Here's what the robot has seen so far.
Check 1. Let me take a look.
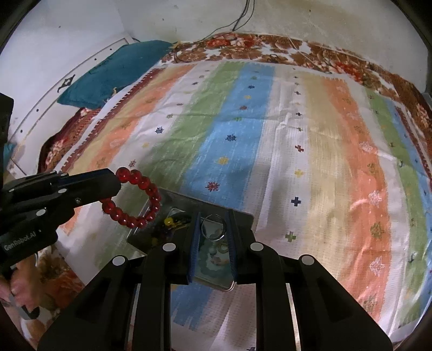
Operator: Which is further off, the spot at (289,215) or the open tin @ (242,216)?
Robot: the spot at (289,215)
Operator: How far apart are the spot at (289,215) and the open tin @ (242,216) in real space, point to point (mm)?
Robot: 93 millimetres
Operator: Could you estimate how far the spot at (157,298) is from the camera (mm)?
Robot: 46 millimetres
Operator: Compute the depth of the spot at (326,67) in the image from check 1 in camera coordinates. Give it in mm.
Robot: 482 millimetres
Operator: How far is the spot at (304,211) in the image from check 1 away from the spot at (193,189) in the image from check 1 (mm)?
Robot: 186 millimetres
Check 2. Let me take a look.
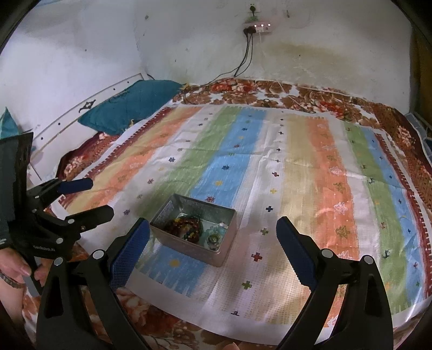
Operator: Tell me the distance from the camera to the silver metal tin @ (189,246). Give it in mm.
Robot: 251 millimetres
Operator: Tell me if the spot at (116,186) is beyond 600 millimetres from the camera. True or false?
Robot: false
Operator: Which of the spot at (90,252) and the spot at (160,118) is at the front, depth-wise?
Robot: the spot at (90,252)
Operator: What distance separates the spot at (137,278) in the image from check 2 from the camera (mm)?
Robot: 248 millimetres
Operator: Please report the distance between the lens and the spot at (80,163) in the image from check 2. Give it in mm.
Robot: 587 millimetres
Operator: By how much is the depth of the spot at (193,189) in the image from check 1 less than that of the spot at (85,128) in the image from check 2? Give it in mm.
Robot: 480 millimetres
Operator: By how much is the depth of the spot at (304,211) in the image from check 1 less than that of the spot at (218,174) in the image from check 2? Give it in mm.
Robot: 232 millimetres
